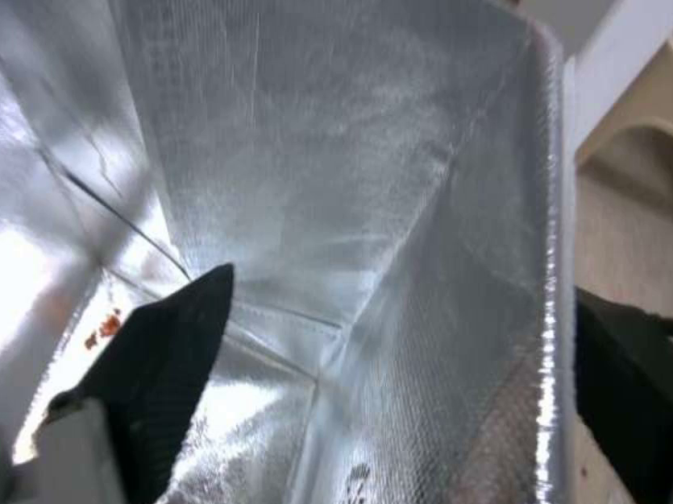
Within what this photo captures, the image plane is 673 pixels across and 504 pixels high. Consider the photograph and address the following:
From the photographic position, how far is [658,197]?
1.560 ft

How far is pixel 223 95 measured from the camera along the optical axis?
6.40 inches

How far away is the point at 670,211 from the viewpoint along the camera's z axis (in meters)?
0.469

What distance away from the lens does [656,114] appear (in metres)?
0.387
